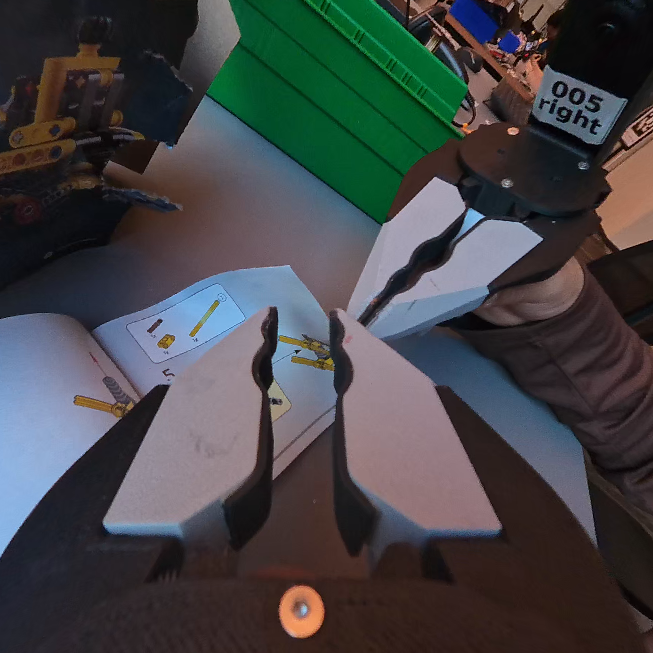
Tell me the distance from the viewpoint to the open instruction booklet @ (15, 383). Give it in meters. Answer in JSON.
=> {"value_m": 0.110}
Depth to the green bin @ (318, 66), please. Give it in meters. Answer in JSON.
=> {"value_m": 0.297}
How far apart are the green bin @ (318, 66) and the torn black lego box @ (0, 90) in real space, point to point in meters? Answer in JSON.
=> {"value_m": 0.261}
